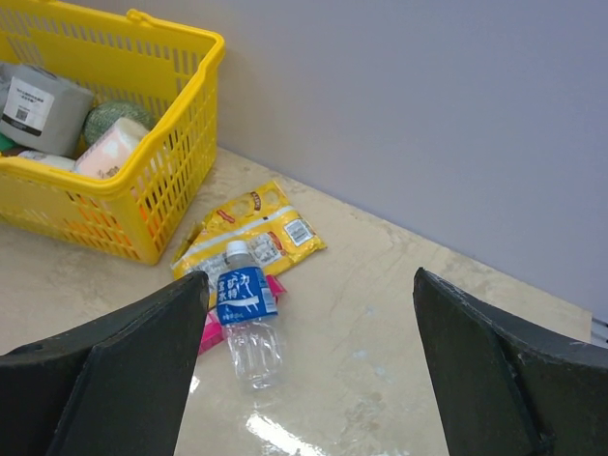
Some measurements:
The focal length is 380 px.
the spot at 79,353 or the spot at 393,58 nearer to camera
The spot at 79,353.
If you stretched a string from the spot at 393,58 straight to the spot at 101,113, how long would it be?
46.2 cm.
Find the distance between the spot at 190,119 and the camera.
54.8 cm.
